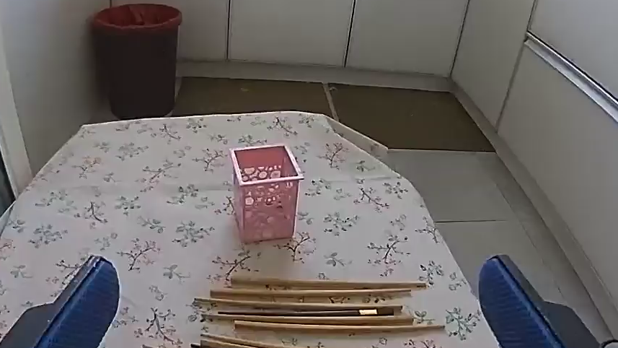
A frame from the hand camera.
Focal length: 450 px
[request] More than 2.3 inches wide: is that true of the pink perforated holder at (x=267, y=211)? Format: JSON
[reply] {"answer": true}
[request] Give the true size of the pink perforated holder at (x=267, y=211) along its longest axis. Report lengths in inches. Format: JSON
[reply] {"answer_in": 4.8}
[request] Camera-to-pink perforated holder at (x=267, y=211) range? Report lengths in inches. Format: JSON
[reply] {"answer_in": 21.5}
